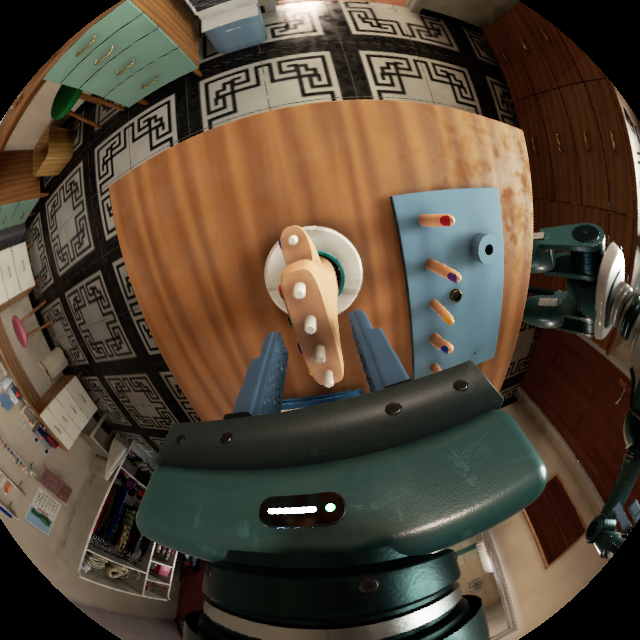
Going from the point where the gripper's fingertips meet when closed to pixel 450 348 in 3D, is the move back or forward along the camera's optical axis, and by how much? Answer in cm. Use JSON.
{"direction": "forward", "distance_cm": 14.2}

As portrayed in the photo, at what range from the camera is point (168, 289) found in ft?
1.018

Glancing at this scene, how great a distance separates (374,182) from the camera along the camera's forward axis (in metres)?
0.258

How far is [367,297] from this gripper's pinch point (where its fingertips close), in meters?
0.196

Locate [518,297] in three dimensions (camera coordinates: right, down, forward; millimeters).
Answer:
(405, -46, 336)

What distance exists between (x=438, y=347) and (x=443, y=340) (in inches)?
0.54

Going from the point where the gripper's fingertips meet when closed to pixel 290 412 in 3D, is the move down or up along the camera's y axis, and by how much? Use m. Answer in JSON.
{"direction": "down", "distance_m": 0.019}

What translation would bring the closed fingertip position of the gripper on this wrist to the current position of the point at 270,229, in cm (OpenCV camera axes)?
(-6.4, -13.1, 13.0)

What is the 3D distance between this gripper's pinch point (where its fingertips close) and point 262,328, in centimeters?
21.3

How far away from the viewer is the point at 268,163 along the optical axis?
24.3 centimetres

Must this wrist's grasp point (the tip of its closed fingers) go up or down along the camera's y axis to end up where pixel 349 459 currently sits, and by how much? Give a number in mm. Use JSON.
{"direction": "down", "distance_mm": 24}

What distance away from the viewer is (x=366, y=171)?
0.251m

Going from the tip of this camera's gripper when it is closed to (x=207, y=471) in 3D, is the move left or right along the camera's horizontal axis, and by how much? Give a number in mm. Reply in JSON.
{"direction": "left", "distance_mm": 30}

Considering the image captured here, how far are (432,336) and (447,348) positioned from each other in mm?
54

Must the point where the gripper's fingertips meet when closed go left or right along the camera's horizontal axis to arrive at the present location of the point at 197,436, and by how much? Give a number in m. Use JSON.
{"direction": "left", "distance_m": 0.039}

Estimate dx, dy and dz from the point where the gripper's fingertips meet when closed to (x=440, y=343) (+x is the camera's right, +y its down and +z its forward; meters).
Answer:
(0.189, 0.027, 0.165)

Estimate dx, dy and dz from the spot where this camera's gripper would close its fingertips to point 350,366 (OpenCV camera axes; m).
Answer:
(0.055, 0.071, 0.231)

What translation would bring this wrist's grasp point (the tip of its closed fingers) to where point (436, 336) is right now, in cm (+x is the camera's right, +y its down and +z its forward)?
(19.4, 1.8, 18.7)

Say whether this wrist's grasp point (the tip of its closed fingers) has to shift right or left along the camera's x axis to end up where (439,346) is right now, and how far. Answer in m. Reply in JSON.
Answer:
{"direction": "right", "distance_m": 0.188}

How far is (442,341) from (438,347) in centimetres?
1.2
